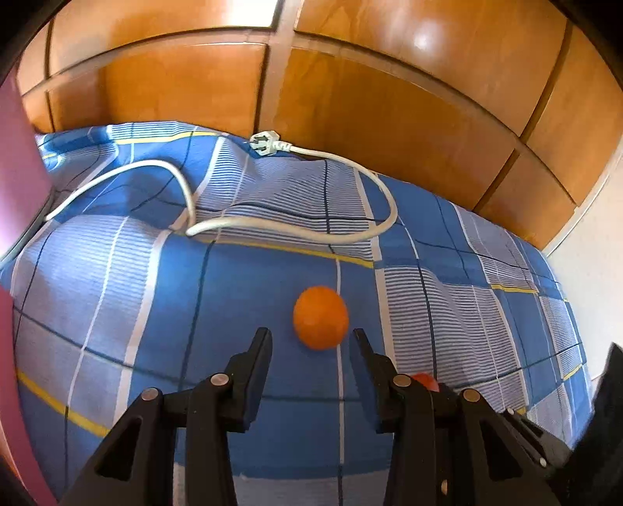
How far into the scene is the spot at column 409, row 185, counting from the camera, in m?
0.285 m
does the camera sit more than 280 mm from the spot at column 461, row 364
no
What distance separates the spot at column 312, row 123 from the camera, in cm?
25.1 cm
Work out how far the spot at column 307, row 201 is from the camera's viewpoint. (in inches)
8.6 in
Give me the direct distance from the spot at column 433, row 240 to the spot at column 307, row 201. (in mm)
147 mm
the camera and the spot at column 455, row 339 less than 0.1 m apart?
no
